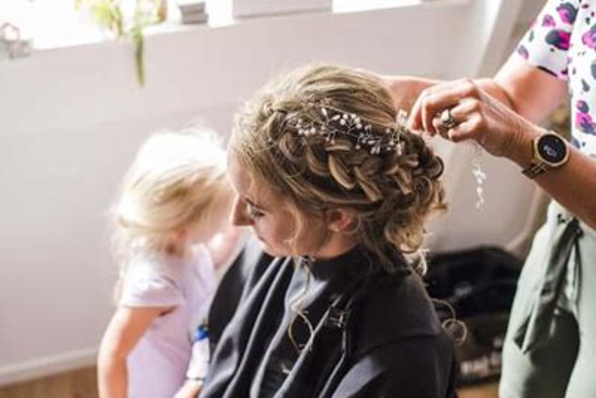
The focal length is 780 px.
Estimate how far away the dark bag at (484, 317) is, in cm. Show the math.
Opposite edges: (488, 245), (459, 386)
Actual size ~ 40.6 cm
Size in pixels = sqrt((488 - 459)**2 + (386 - 245)**2) = 144 px
Distance from the camera = focal length * actual size / size in pixels = 780 * 40.6 / 144 = 219.9 cm
